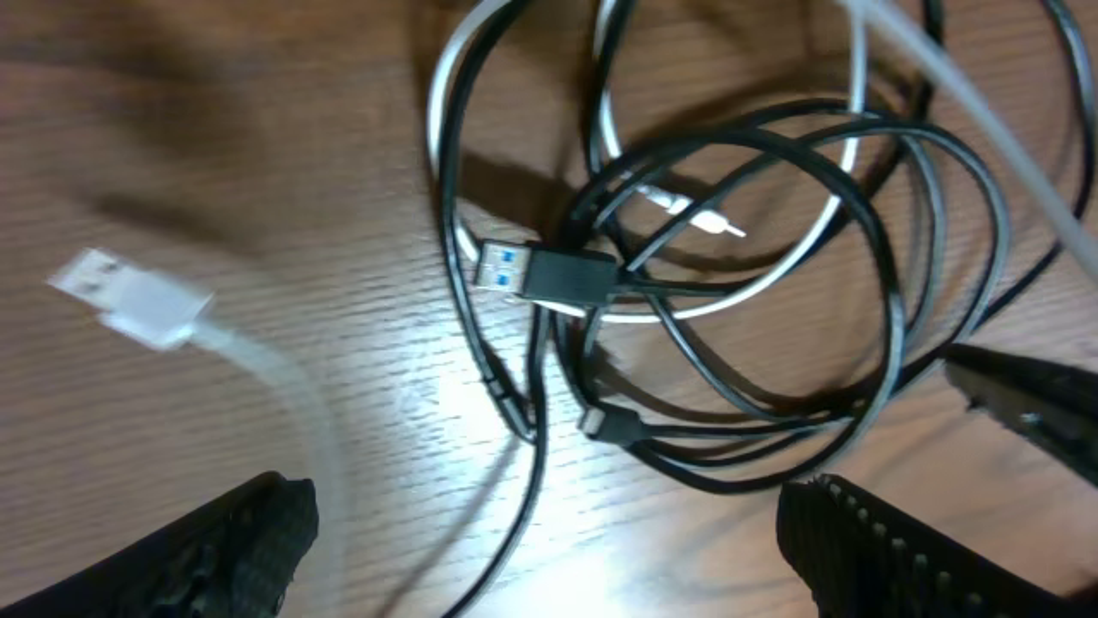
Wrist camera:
**Find the true width of the black USB plug at (570, 277). (Unit: centimeters)**
Approximately 1.3 centimeters.

